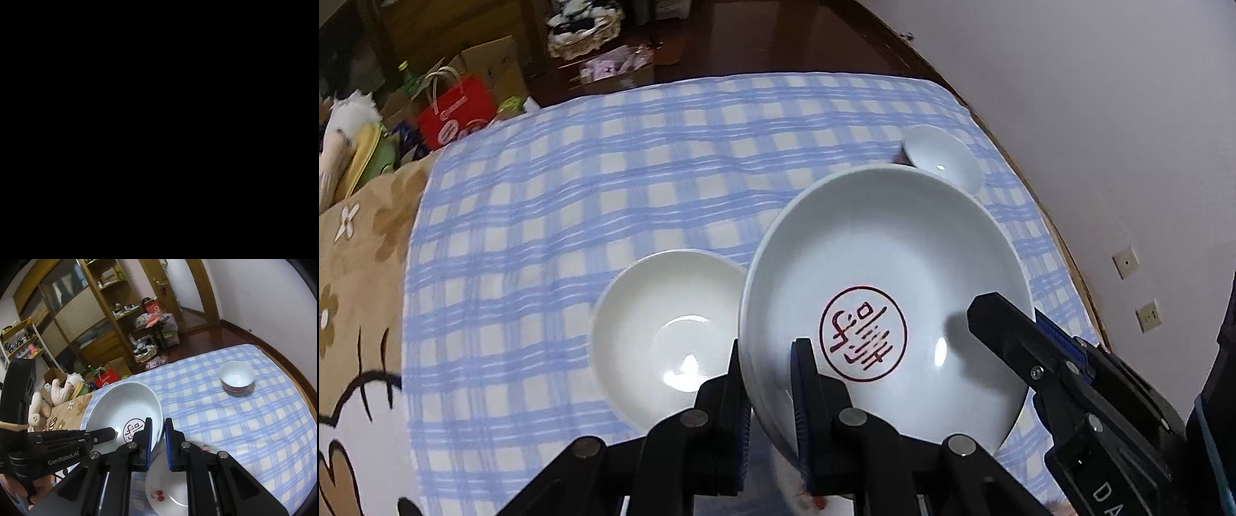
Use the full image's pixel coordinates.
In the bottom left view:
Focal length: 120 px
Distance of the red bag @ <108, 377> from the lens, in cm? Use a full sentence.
From the lens, the red bag @ <108, 377> is about 112.2 cm away.
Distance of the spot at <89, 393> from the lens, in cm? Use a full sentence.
From the lens, the spot at <89, 393> is about 64.2 cm away.
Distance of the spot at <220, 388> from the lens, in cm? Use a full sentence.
From the lens, the spot at <220, 388> is about 33.8 cm away.
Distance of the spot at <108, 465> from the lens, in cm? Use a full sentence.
From the lens, the spot at <108, 465> is about 6.3 cm away.
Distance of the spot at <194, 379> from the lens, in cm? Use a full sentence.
From the lens, the spot at <194, 379> is about 40.8 cm away.
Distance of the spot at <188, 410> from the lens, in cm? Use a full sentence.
From the lens, the spot at <188, 410> is about 32.2 cm away.
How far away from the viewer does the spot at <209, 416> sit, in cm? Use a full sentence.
Looking through the camera, the spot at <209, 416> is about 28.4 cm away.
